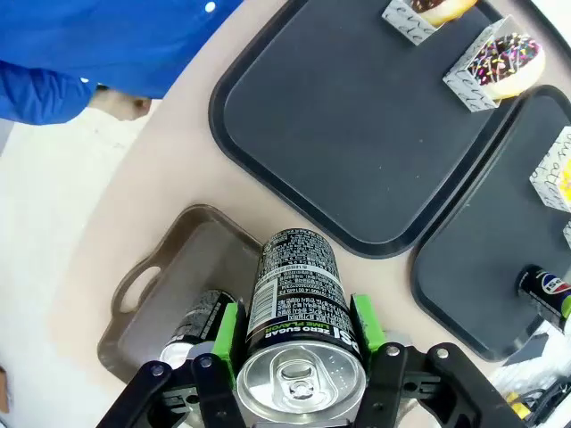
- Length of the straight line joining the black soda can near column 299, row 308 and point column 174, row 274?
a) 0.13 m
b) 0.27 m
- b
- Measure point column 156, row 292 to point column 161, row 382, straight line.
a) 0.29 m
b) 0.48 m
- a
- From where this photo was taken, how far away is the black soda can near column 299, row 308?
a) 0.08 m
b) 0.12 m
- b
- How much depth separates point column 107, row 282 from point column 83, row 191?
a) 0.79 m
b) 0.54 m
- a
- how far away is point column 83, row 191 from point column 181, row 116
a) 1.11 m
b) 0.74 m
c) 1.66 m
- a
- which one is more distant point column 174, row 274 or point column 161, row 382
a) point column 174, row 274
b) point column 161, row 382
- a
